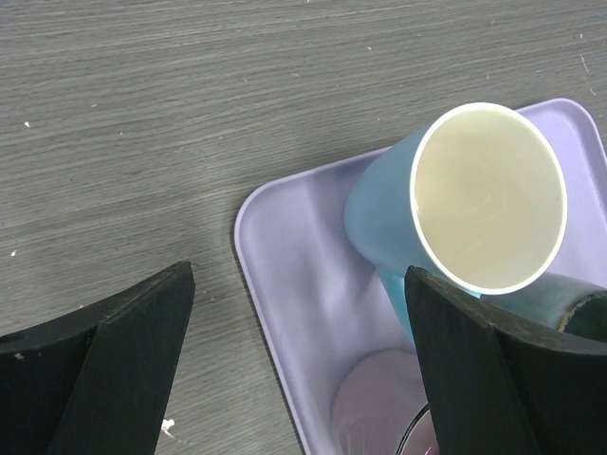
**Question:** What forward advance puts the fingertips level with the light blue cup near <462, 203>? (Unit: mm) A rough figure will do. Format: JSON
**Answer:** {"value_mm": 70}

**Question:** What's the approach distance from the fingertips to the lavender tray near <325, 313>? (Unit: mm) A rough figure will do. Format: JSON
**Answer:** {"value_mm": 29}

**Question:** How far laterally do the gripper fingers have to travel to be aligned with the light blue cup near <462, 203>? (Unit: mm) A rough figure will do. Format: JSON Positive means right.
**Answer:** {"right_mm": 96}

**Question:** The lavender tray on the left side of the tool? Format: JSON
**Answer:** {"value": false}

